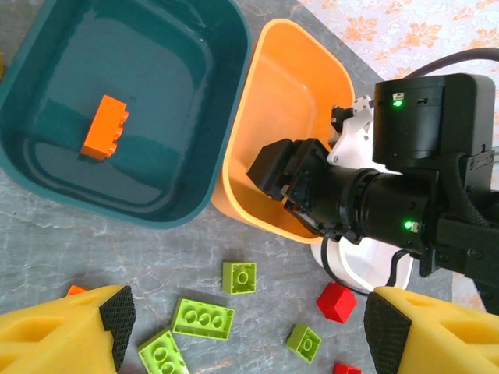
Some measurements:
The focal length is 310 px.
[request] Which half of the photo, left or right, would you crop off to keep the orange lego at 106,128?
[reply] Right
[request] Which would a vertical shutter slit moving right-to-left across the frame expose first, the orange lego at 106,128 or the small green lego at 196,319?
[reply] The small green lego
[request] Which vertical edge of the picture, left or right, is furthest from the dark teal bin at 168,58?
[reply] Right
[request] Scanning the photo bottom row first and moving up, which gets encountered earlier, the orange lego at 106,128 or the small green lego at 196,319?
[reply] The small green lego
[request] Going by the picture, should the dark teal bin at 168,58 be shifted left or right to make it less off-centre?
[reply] Right
